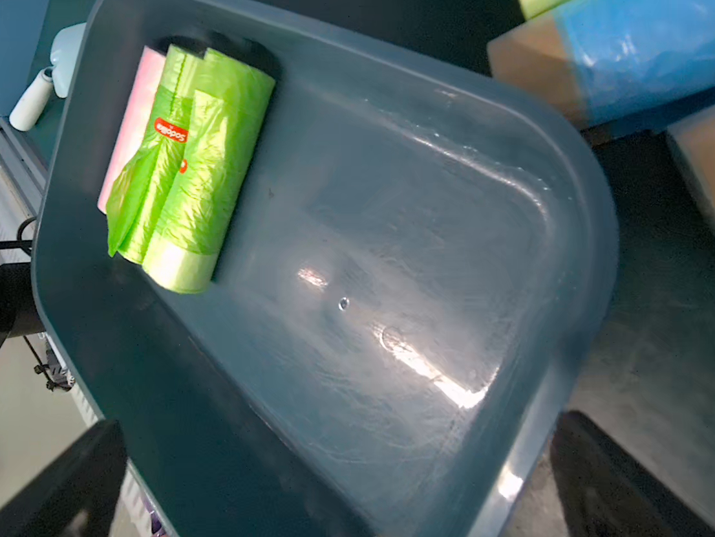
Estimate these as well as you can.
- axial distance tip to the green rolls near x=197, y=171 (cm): 19.7
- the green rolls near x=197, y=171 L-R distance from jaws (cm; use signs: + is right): -8.4
